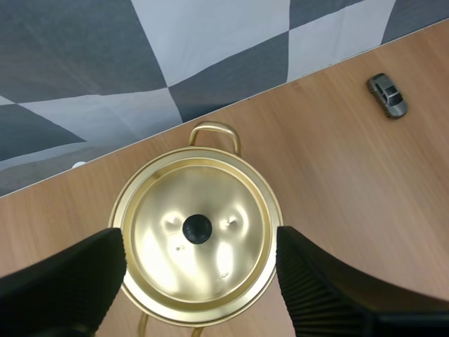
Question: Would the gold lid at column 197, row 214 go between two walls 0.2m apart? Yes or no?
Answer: yes

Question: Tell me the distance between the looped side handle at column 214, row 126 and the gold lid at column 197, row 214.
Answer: 0.087m

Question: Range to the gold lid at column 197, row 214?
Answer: 0.247m

